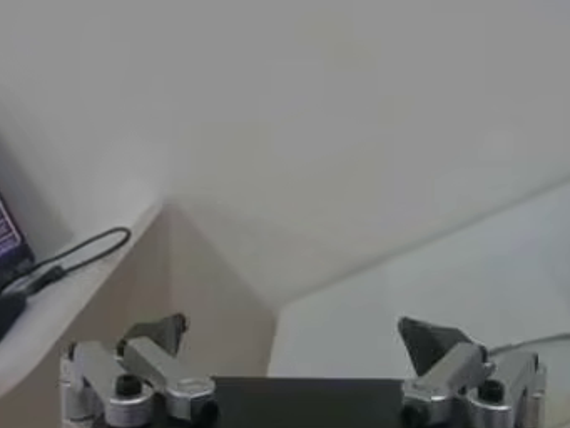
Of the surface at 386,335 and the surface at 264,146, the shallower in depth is the surface at 386,335.
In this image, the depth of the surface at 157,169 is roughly 699 millimeters.
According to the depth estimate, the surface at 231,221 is 709 millimeters from the camera.
